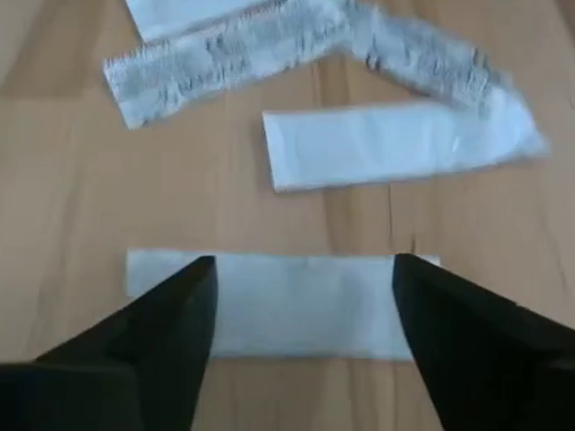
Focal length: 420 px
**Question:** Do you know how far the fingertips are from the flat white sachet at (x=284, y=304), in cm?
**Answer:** 1.5 cm

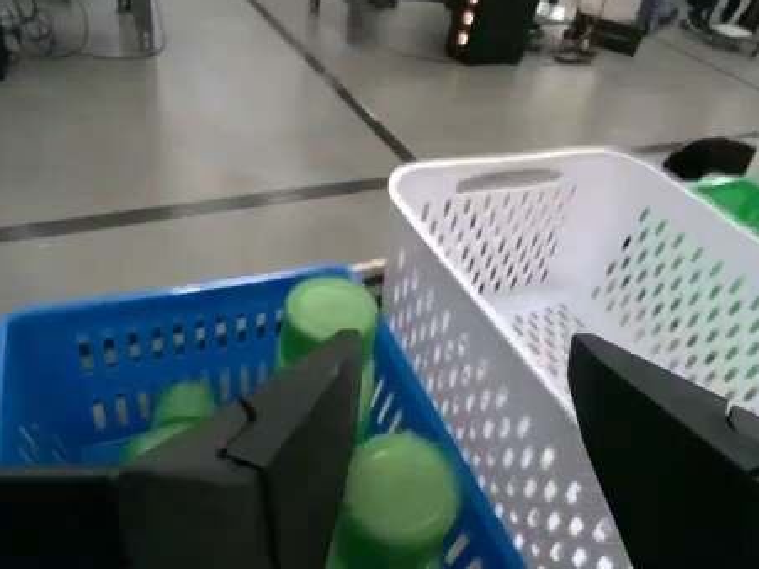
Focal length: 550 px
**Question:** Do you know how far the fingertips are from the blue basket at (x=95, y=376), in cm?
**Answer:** 12.8 cm

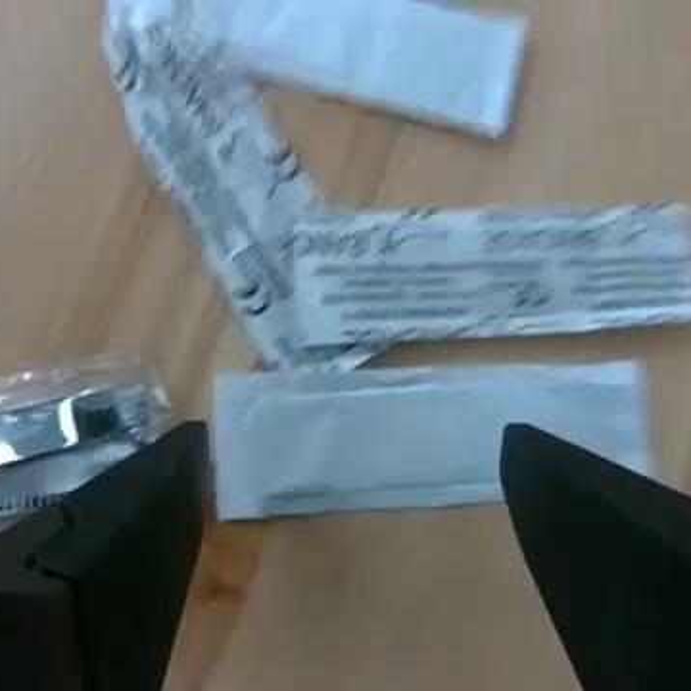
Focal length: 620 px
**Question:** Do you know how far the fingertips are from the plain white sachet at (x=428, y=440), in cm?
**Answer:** 2.5 cm

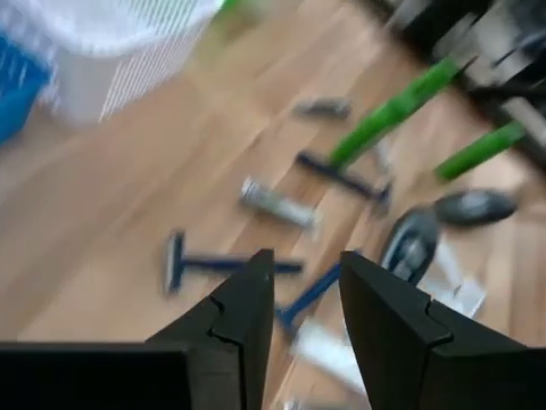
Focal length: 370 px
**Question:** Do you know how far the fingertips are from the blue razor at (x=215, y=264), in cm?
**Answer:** 17.4 cm

